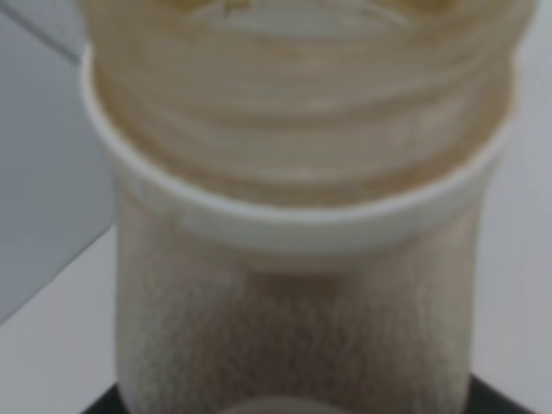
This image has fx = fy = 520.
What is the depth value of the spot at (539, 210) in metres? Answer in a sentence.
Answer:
It's about 0.24 meters away.
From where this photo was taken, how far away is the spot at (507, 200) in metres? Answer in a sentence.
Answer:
That's 0.25 meters.
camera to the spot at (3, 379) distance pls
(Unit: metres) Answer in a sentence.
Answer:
Its depth is about 0.50 meters.
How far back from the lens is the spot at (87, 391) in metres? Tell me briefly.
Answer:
About 0.41 meters from the camera.
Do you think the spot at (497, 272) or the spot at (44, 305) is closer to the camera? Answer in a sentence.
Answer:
That's the spot at (497, 272).
